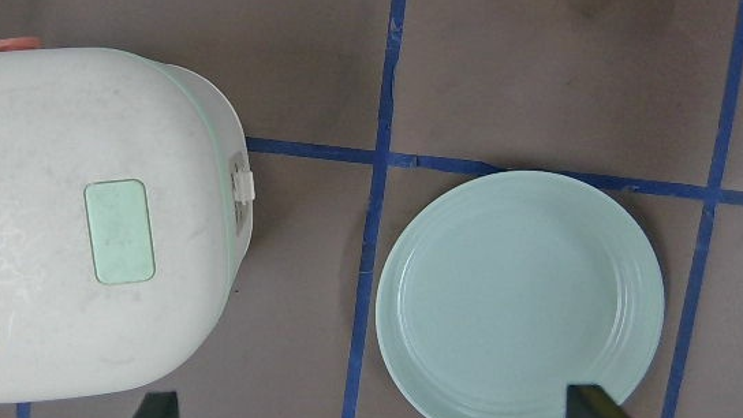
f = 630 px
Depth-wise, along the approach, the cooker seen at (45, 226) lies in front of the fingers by 11.3 cm.
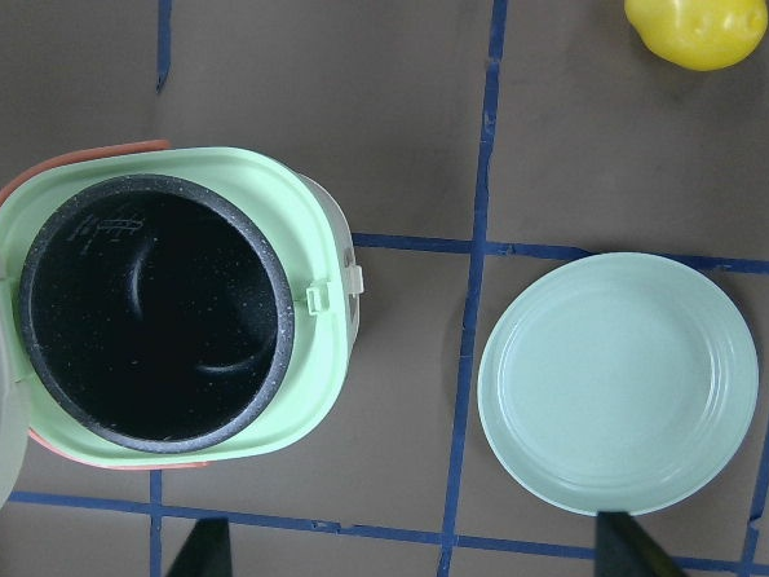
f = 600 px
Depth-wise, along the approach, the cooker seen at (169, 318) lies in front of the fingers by 24.2 cm.
